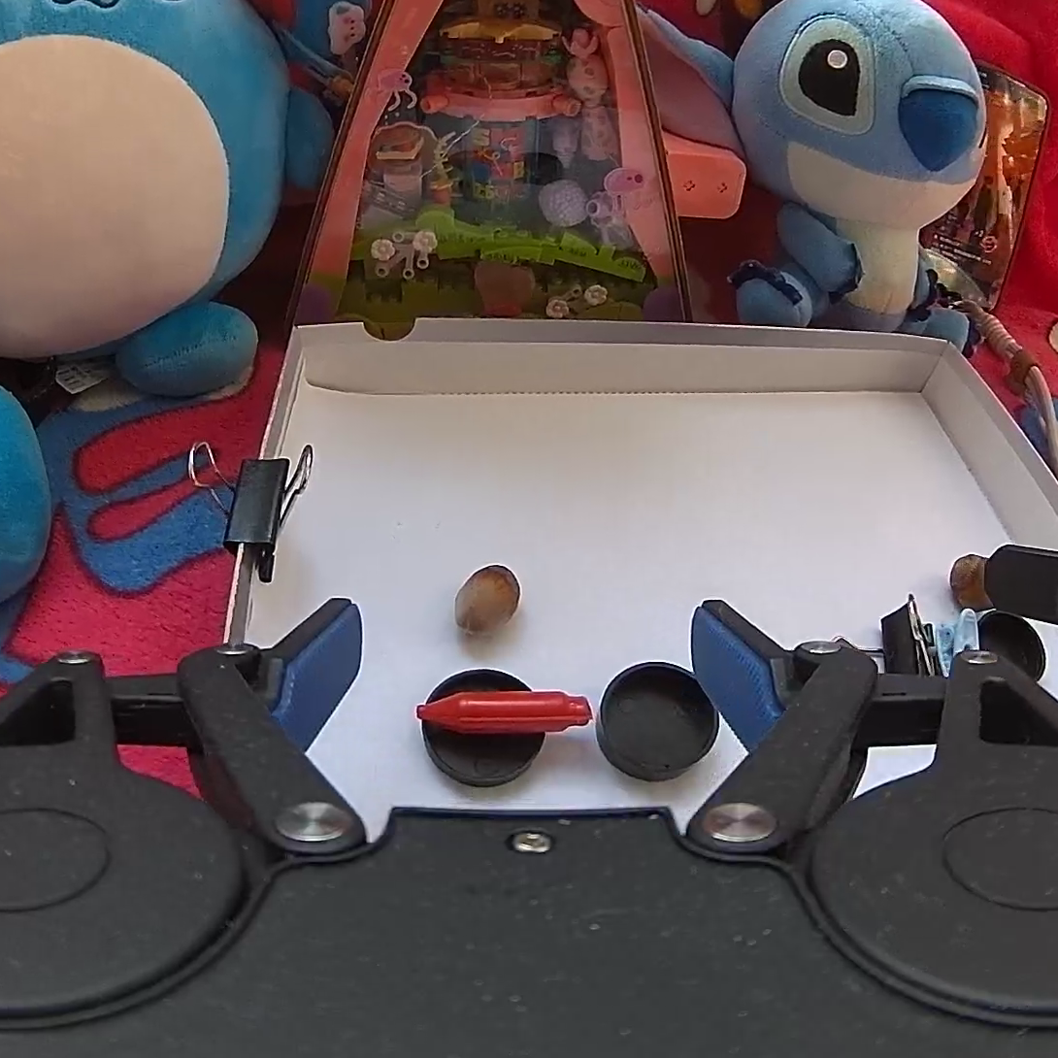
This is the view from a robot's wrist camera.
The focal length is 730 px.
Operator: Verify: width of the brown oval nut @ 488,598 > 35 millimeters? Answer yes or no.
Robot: no
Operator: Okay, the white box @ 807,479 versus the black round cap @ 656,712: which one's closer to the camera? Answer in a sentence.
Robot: The white box @ 807,479 and the black round cap @ 656,712 differ in depth, and the closer of them is the black round cap.
